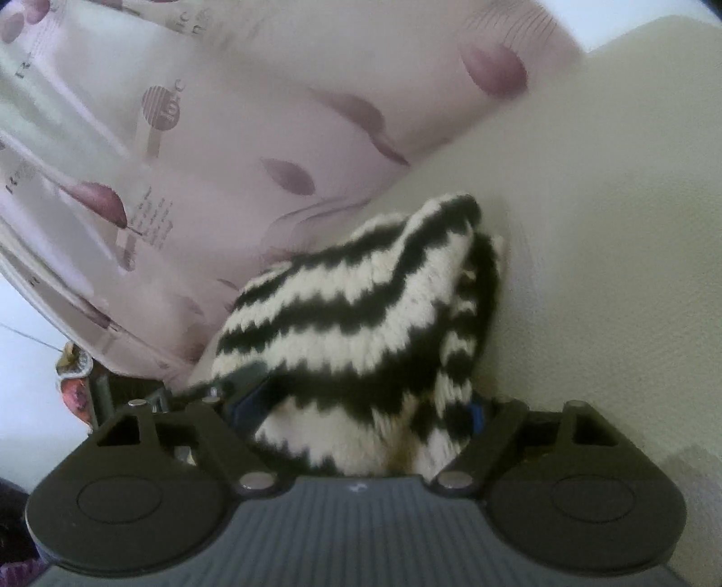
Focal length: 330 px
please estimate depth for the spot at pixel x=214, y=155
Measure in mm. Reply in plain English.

The depth is 429 millimeters.

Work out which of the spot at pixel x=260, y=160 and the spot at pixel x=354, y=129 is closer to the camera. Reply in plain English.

The spot at pixel x=354, y=129 is the nearer one.

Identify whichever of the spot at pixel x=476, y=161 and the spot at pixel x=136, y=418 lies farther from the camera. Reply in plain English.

The spot at pixel x=476, y=161, by depth.

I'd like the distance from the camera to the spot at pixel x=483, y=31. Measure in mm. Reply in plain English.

Roughly 233 millimeters from the viewpoint.

